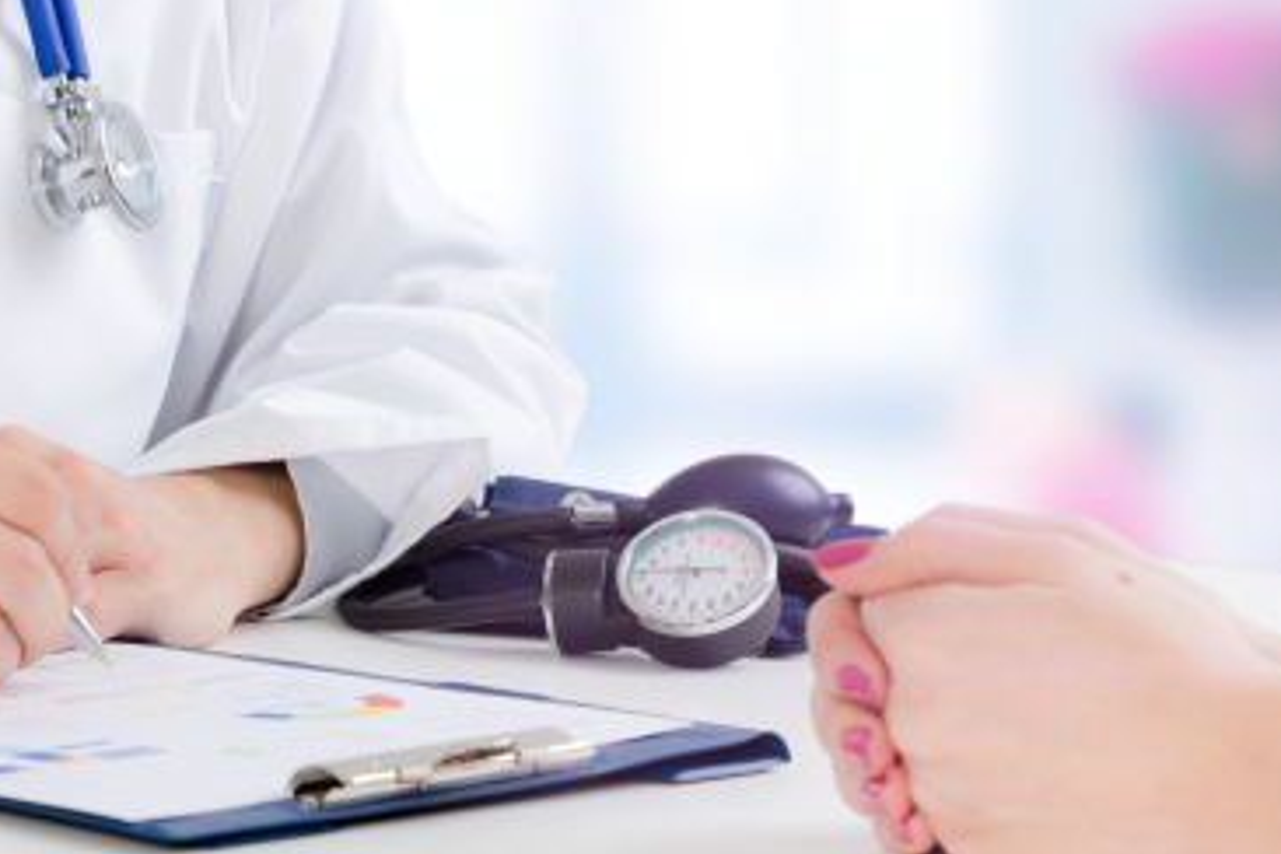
Given the surface at (491, 428) and the surface at (29, 614), return the one closer to the camera. the surface at (29, 614)
What is the depth value of the metal clipboard clip at (439, 768), in inches? about 19.3 inches
If you measured from the camera, would the surface at (148, 309) or the surface at (589, 596) be closer? the surface at (589, 596)
How far away does the white paper form at (92, 729) sit from the point where this was shot, in inches? about 21.3 inches
distance the white paper form at (92, 729) and the metal clipboard clip at (439, 768)
Use inches. about 3.7 inches
